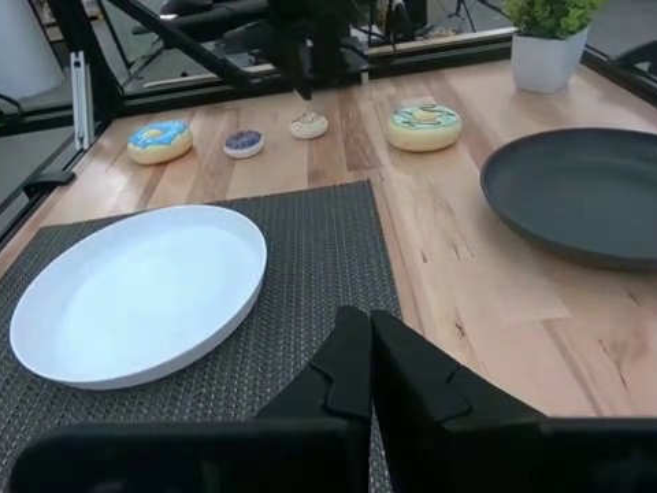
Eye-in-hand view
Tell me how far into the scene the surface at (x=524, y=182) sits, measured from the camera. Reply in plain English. The distance from the camera to the surface at (x=524, y=182) is 406 mm.
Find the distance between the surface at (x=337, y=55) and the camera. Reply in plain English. The surface at (x=337, y=55) sits 538 mm from the camera.
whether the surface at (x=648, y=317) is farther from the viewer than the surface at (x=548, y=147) No.
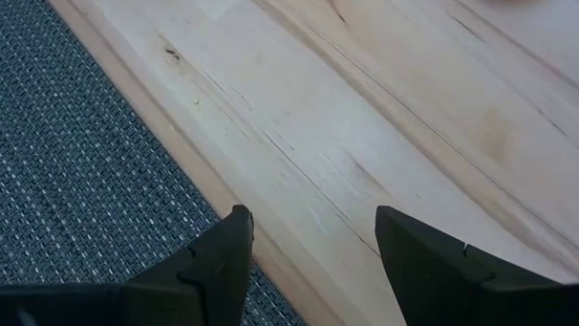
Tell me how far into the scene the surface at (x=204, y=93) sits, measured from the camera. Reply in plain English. The distance from the camera to the surface at (x=204, y=93) is 161 mm.
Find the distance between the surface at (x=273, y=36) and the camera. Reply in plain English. The surface at (x=273, y=36) sits 165 mm from the camera.
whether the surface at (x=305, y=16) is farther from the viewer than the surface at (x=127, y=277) Yes.
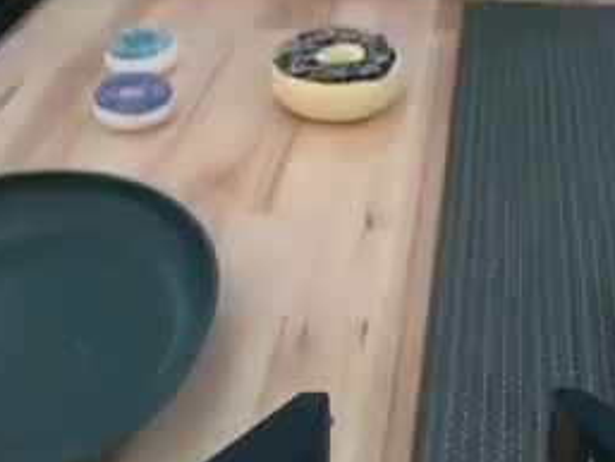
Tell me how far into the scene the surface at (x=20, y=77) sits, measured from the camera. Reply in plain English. The distance from the camera to the surface at (x=20, y=77) is 553 mm.
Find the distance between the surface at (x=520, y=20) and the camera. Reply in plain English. The surface at (x=520, y=20) sits 570 mm from the camera.
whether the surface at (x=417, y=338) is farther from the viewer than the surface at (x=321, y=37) No.
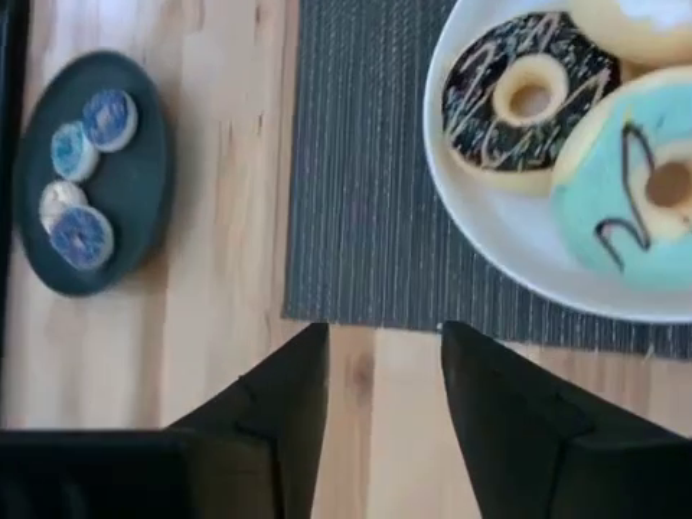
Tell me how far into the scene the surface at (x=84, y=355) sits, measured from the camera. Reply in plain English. The distance from the camera to the surface at (x=84, y=355) is 401 mm.
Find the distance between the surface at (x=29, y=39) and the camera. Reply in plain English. The surface at (x=29, y=39) sits 459 mm from the camera.
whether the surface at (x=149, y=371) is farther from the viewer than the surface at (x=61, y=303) No.
